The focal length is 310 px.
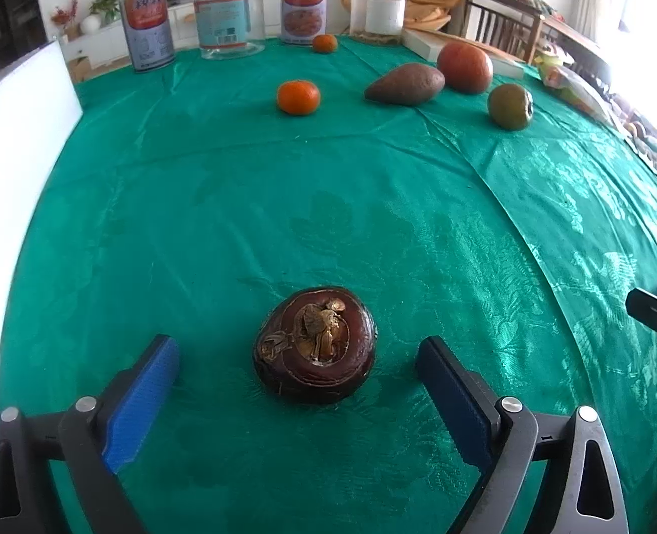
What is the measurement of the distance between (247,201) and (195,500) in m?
0.144

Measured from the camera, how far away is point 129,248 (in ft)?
0.445

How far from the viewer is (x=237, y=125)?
0.205 metres

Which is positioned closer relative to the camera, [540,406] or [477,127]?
[540,406]

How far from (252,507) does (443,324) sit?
10.5cm

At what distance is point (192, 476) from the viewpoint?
0.274 feet

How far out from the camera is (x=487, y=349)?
0.396ft

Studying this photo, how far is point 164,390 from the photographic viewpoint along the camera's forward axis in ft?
0.302

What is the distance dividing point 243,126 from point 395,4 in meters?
0.338

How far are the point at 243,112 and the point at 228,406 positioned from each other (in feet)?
0.692

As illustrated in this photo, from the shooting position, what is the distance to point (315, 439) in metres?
0.098

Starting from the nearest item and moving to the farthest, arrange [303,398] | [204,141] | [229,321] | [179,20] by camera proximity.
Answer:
[303,398] → [229,321] → [204,141] → [179,20]

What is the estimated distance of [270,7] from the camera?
1781 millimetres

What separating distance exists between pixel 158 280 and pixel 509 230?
7.69 inches

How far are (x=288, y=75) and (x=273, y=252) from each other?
22.6cm

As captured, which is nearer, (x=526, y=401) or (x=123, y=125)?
(x=526, y=401)

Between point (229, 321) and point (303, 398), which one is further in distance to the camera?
point (229, 321)

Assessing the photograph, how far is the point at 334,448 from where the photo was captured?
0.096 metres

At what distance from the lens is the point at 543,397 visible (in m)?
0.108

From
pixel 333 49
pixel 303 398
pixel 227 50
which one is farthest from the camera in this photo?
pixel 333 49

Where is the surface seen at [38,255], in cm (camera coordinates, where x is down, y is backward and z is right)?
(-0.4, -12.5, -17.5)

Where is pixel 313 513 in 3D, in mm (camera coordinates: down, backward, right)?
(85, -81, -2)

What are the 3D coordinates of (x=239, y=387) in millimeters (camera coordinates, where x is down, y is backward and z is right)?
(46, -106, -32)
